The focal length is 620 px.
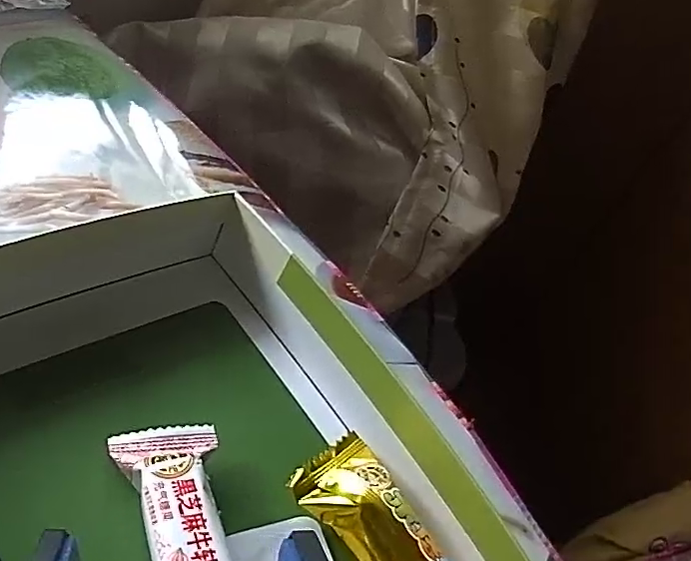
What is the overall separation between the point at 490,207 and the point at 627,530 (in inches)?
20.68

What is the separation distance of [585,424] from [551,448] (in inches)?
2.94

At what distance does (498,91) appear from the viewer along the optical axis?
56.7 cm

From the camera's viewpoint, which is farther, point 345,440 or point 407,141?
point 407,141

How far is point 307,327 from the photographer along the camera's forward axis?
22.9 cm

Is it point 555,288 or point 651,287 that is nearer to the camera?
point 651,287

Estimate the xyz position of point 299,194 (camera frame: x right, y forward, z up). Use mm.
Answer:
(-41, 575, 81)

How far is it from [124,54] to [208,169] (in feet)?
1.133

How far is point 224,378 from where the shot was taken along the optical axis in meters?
0.217

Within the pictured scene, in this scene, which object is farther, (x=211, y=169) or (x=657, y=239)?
(x=657, y=239)

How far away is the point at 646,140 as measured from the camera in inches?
29.53

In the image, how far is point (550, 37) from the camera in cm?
54.8

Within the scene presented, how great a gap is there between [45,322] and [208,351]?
0.199ft

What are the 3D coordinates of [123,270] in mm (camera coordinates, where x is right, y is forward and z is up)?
(-84, 223, 5)

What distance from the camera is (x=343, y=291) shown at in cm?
28.4

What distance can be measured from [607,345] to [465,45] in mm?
527

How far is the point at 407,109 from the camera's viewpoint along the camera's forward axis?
587 millimetres

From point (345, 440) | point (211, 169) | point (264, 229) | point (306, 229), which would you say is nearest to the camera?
point (345, 440)

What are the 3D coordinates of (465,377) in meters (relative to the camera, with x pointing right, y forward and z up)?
(0.185, 0.913, -0.139)

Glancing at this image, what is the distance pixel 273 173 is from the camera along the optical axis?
1.866 ft

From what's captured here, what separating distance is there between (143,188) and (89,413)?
128mm

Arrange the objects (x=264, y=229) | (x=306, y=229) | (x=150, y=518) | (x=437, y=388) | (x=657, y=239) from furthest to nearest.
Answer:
(x=657, y=239)
(x=306, y=229)
(x=437, y=388)
(x=264, y=229)
(x=150, y=518)

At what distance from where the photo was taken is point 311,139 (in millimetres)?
566
